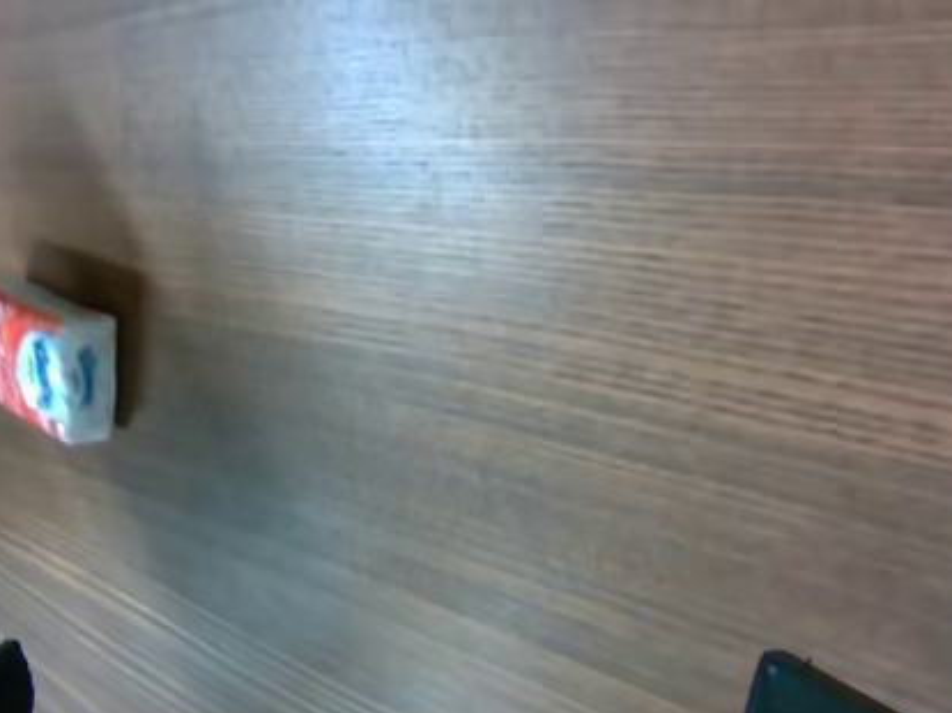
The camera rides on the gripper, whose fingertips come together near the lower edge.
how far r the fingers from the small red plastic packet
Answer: 0.249 meters
